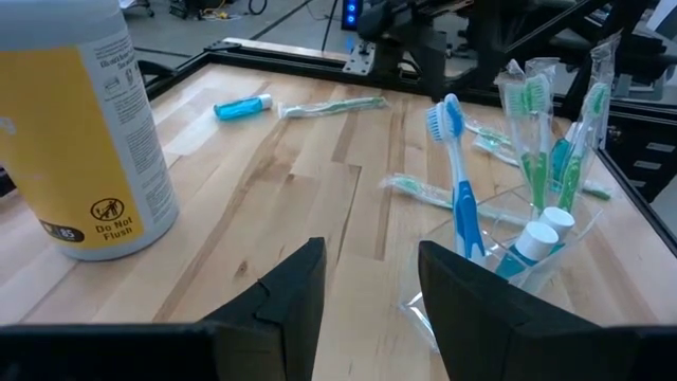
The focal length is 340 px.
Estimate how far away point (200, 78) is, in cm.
64.2
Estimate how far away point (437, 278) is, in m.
0.089
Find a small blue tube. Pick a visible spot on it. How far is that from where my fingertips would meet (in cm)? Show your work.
Where the fingertips would meet: pixel (373, 253), depth ≈ 11.0 cm
Small blue tube: pixel (248, 106), depth ≈ 53.3 cm
Forward = object depth − fingertip depth = 53.3 − 11.0 = 42.3 cm
Right of the fingertips ≈ -15.6 cm
Down from the fingertips ≈ -15.5 cm
Total distance = √(forward² + right² + down²) = √(42.3² + (-15.6)² + (-15.5)²) = 47.7 cm
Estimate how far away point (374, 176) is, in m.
0.445
